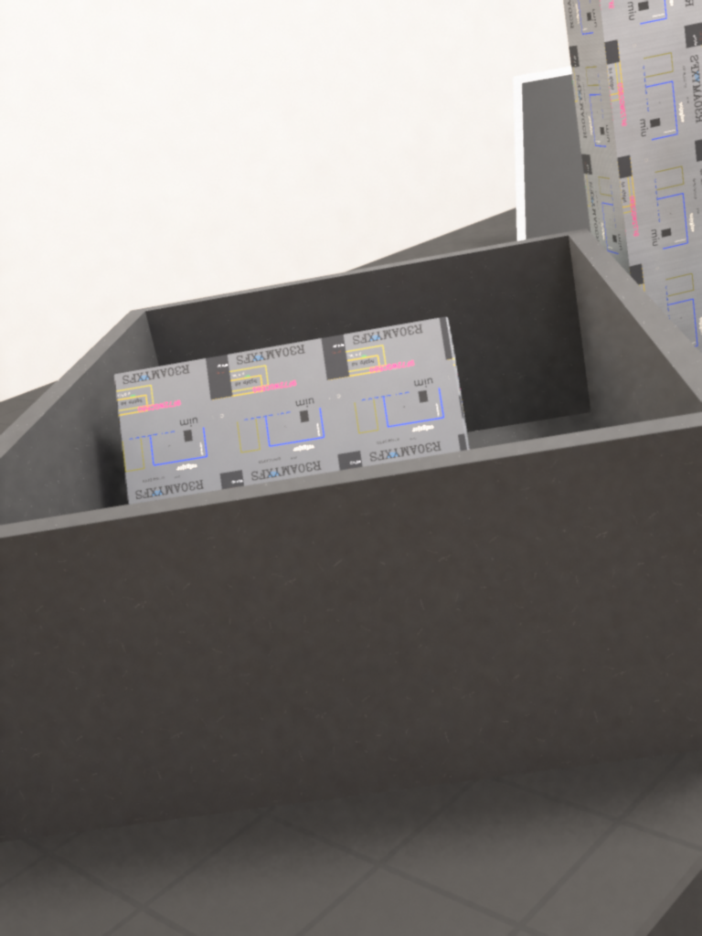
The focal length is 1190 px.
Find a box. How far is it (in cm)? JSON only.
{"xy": [291, 410], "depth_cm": 60.5}
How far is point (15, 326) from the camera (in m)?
2.947
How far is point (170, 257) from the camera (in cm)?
325.5
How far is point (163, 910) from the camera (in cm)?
39.3
